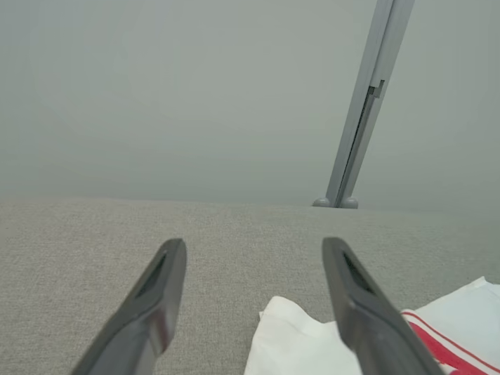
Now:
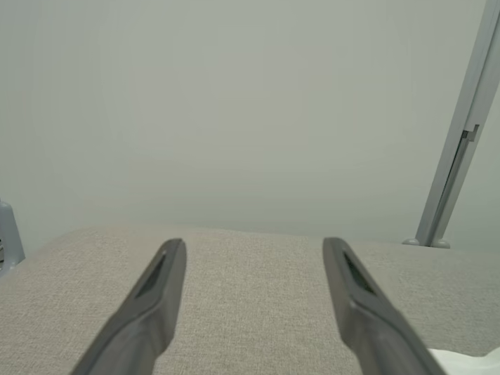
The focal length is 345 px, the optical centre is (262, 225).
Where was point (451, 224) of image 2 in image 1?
[359, 181]
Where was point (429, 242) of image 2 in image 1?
[339, 201]
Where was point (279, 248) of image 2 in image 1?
[165, 218]
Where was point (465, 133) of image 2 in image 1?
[371, 89]
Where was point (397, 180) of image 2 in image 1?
[306, 138]
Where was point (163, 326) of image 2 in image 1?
on the gripper
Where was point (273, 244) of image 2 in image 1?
[159, 213]
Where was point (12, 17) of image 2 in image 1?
out of view
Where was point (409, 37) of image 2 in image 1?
out of view
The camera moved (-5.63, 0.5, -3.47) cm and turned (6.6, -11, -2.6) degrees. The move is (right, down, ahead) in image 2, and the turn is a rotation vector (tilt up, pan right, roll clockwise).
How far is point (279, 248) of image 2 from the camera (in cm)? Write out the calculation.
Match in image 1: (165, 218)
Lens distortion: small
Corrected for the turn = (165, 218) rotated by (-6.6, 11, 2.6) degrees = (233, 255)
Shift in x = 233 - 279 = -46 px
Pixels from centre = 233 - 262 = -29 px
Depth = (focal length * move right - pixels from centre * move ahead) / shift = (345 * (-5.63) - (-29) * (-3.47)) / (-46) = (-1942.35 - 100.63) / (-46) = -2042.98 / (-46) = 44.4 cm
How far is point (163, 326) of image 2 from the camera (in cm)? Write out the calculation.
Match in image 1: it moves with the camera, so can't triangulate
Depth by eye: about 7.9 cm
